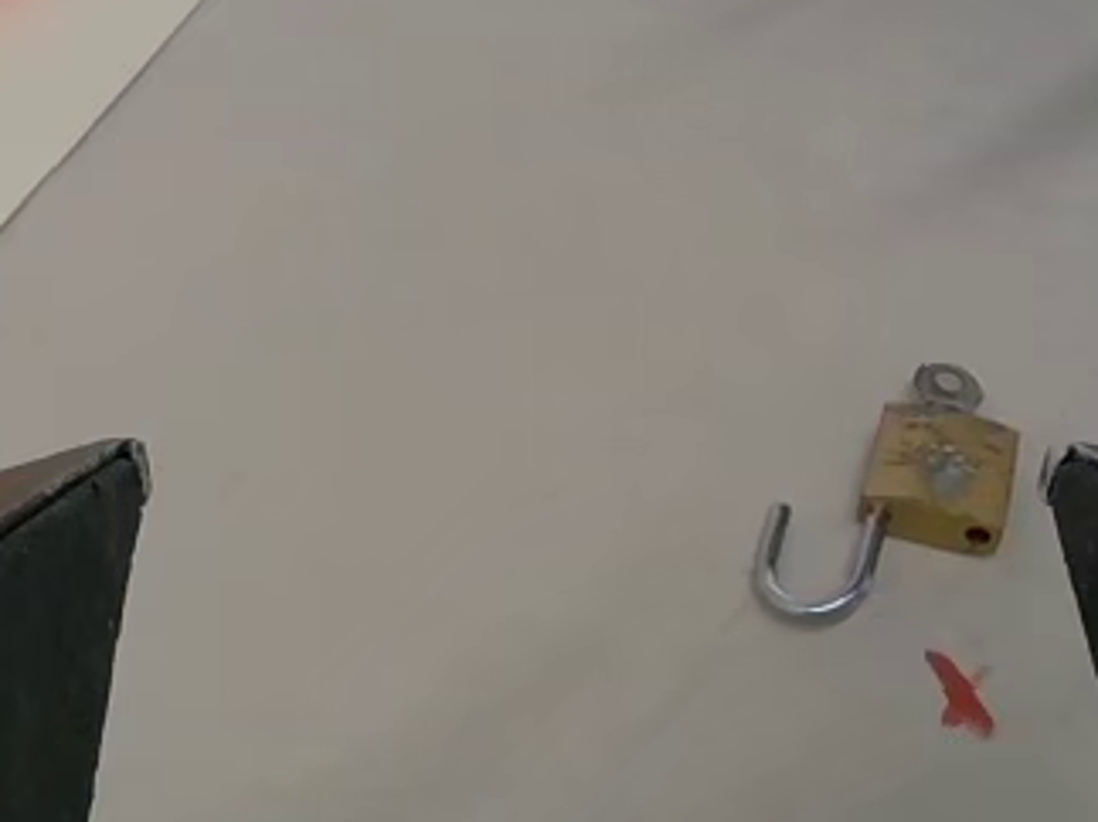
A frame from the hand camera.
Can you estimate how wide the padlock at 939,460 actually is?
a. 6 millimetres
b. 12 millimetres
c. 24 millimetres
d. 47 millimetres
c
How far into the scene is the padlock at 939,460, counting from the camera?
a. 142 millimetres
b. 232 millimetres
b
